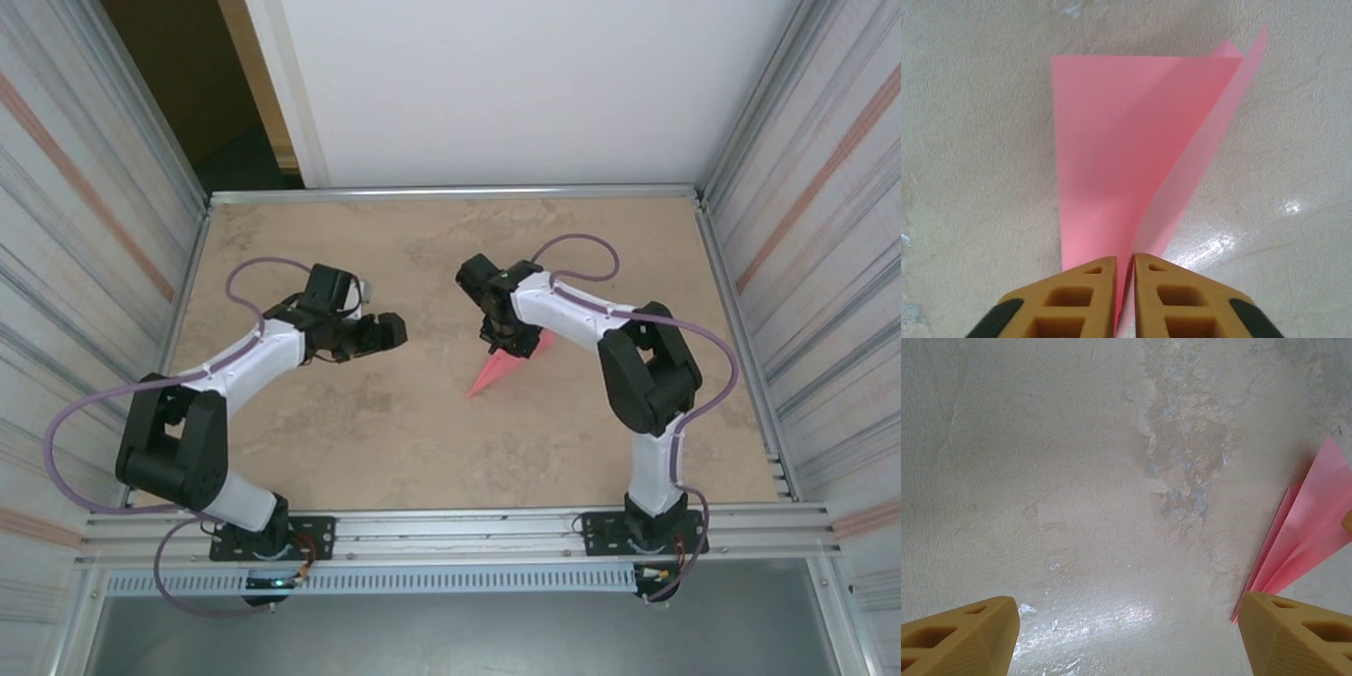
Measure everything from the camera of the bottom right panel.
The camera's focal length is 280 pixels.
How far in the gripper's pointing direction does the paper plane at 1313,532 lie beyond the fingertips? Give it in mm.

153 mm

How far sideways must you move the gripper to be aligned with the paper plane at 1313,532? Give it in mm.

178 mm to the right

